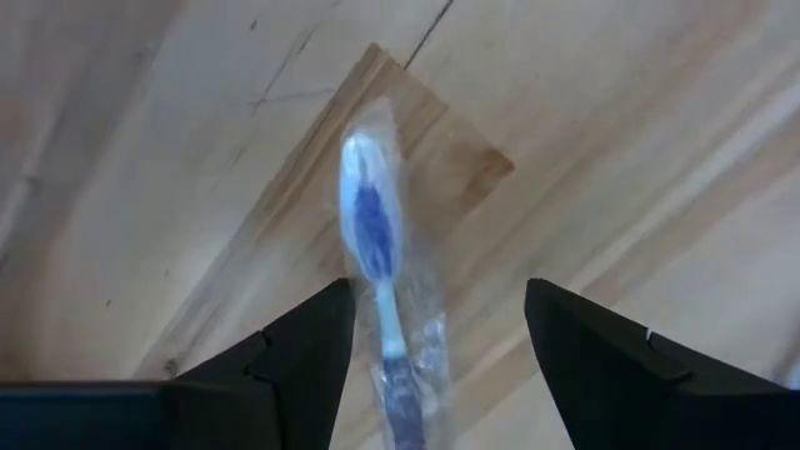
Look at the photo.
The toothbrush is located 0.030 m from the end effector's fingertips.
